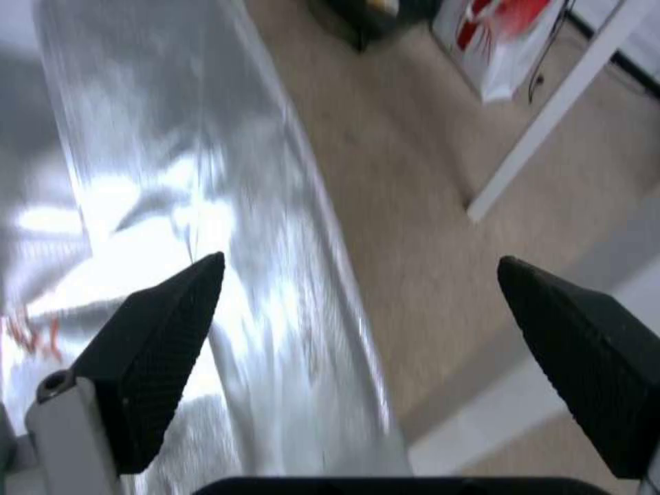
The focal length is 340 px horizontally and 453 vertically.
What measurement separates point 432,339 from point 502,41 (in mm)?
766

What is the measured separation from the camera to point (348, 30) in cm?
90.5

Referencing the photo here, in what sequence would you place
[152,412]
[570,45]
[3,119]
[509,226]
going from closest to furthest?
[152,412], [3,119], [509,226], [570,45]

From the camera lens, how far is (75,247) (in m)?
0.363

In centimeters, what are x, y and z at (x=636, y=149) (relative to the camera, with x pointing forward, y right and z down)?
(139.5, 129.1, -32.5)

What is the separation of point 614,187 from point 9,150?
152.1 cm

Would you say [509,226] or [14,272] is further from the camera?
[509,226]

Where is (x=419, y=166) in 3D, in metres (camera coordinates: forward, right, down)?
(0.739, 0.194, -0.141)

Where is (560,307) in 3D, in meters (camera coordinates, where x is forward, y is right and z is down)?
(0.088, 0.061, 0.011)

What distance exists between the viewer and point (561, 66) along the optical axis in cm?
150.6

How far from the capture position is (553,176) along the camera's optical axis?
973 mm

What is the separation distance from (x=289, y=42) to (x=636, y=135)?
1637 millimetres

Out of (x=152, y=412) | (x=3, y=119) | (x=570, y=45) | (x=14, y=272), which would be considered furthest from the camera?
(x=570, y=45)

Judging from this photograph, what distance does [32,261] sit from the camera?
0.345 m

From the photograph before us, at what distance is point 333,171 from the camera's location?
62.6cm

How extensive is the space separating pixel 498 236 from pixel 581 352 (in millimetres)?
709

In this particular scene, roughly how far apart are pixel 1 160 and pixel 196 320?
0.460 meters

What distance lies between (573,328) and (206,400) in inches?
13.21

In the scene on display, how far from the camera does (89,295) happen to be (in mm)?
347

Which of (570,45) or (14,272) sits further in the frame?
(570,45)

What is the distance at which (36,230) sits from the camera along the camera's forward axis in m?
0.360

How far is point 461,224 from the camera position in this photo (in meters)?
0.696
